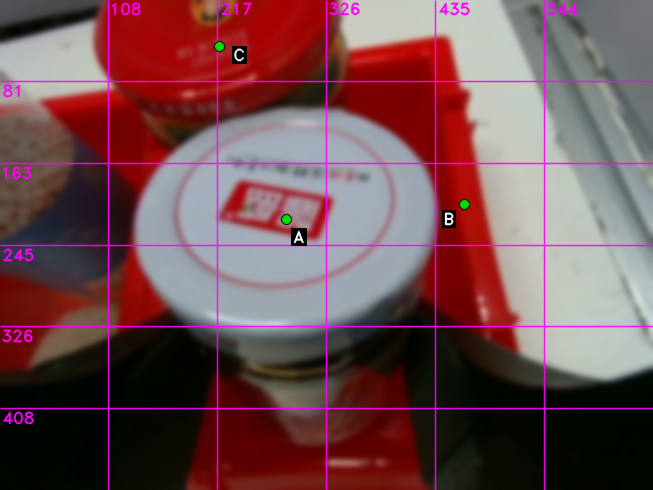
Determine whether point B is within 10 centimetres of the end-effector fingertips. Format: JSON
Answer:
{"estimate": true}
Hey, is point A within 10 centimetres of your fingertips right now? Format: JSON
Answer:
{"estimate": true}
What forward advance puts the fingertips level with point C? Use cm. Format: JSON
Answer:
{"estimate_cm": 1.3}
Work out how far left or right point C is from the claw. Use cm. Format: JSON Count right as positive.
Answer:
{"right_cm": -1.8}
